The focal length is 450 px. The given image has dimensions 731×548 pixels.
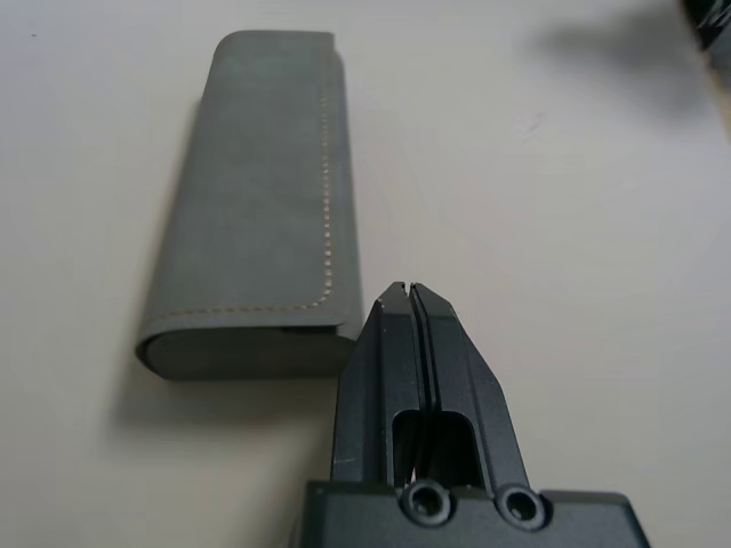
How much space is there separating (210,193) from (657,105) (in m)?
0.281

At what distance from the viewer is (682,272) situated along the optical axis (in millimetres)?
191

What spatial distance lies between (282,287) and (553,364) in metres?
0.097

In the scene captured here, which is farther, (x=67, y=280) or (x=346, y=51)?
(x=346, y=51)

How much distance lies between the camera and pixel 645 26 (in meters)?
0.351

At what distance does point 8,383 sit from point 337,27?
26.1 cm

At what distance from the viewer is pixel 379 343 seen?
0.096 metres

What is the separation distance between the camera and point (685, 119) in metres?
0.272

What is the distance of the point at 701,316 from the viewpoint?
0.177m

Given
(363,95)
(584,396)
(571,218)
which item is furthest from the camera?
(363,95)

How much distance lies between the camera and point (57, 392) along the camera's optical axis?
127 mm

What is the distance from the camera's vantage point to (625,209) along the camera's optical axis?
212mm

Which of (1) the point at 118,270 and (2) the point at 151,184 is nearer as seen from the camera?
(1) the point at 118,270

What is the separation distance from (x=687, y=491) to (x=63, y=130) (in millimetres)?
268

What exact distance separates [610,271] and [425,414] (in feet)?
0.467

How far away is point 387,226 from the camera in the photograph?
18.4cm

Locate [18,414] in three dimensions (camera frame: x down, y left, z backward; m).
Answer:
(0.038, 0.095, -0.123)

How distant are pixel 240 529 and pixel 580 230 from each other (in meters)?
0.175

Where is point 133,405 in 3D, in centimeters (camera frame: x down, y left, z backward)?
(3.7, 6.6, -12.8)

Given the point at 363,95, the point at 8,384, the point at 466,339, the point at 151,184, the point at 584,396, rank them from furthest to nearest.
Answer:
the point at 363,95 → the point at 151,184 → the point at 584,396 → the point at 8,384 → the point at 466,339

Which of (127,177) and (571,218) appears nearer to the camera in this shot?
(127,177)

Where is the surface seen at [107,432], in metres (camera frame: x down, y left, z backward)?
(0.043, 0.071, -0.123)

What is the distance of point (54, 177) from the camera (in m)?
0.177
